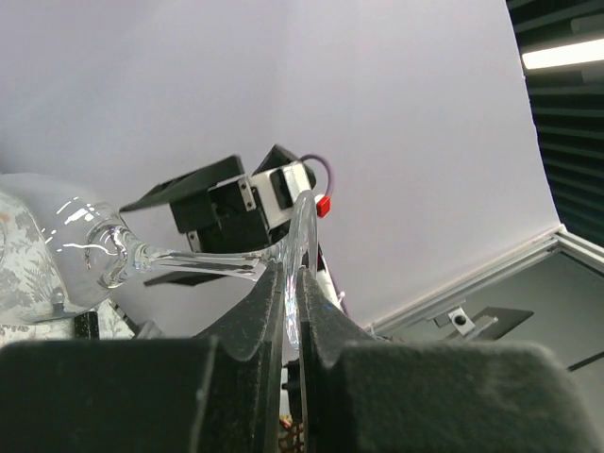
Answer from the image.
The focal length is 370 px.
(1) What is the distance between the camera and the point at (317,49)?
(A) 0.66m
(B) 0.37m
(C) 0.21m
(D) 0.12m
Solution: A
(2) What's the depth of the point at (569,84) in this frame?
(A) 3.50m
(B) 1.73m
(C) 1.22m
(D) 2.46m
Solution: D
(3) Are the camera and the point at (596,316) separated by more than 6m?
(A) Yes
(B) No
Solution: B
(4) What's the camera depth reading for the point at (334,191)?
(A) 1.13m
(B) 0.35m
(C) 0.52m
(D) 0.77m
Solution: D
(5) Distance between the point at (317,49) and the point at (334,191) please
(A) 0.27m
(B) 0.09m
(C) 0.15m
Solution: A
(6) Does the point at (374,215) sit beyond the 2m mark from the camera?
(A) Yes
(B) No
Solution: B
(7) Tell me the distance from the viewpoint to the point at (369,185).
(A) 1.16m
(B) 0.50m
(C) 1.76m
(D) 0.76m
Solution: D
(8) Estimate depth: the point at (493,51).
(A) 0.97m
(B) 0.67m
(C) 2.07m
(D) 1.42m
Solution: B
